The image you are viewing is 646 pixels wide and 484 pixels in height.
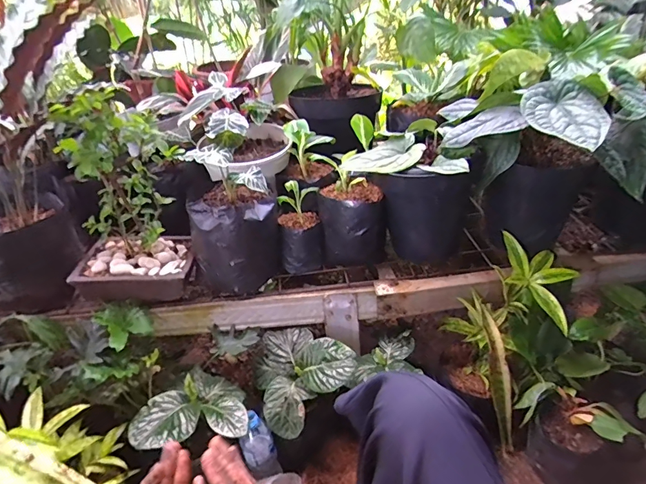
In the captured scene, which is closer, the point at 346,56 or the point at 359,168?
the point at 359,168

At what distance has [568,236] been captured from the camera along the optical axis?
1.643 metres

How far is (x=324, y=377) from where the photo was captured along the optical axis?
81.7 cm

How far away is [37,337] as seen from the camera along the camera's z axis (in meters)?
0.818

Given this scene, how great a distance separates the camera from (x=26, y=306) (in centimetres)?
85.3

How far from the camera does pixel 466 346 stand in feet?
3.369

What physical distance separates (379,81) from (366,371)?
1.450 meters

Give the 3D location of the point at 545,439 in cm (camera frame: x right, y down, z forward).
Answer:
(44.4, 39.5, 82.4)

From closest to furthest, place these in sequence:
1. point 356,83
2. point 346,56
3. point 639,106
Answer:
point 639,106
point 346,56
point 356,83

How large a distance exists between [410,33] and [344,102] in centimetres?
26.1

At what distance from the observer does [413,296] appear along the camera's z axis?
88.8 centimetres

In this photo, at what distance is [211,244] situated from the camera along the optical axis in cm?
83.5

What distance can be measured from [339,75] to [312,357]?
79.6cm

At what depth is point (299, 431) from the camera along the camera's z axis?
816mm

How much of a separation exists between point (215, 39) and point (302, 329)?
4.667ft

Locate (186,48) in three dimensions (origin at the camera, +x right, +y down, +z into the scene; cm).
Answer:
(-59.9, -85.3, 178.3)

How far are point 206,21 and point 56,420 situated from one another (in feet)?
5.173

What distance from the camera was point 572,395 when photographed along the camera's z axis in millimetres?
852

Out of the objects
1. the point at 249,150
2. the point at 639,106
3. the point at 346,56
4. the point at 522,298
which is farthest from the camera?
the point at 346,56

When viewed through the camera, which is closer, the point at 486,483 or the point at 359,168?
the point at 486,483

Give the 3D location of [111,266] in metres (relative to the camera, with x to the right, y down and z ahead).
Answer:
(-0.438, 0.052, 0.846)

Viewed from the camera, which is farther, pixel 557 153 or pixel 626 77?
pixel 557 153

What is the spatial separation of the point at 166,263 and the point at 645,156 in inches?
38.10
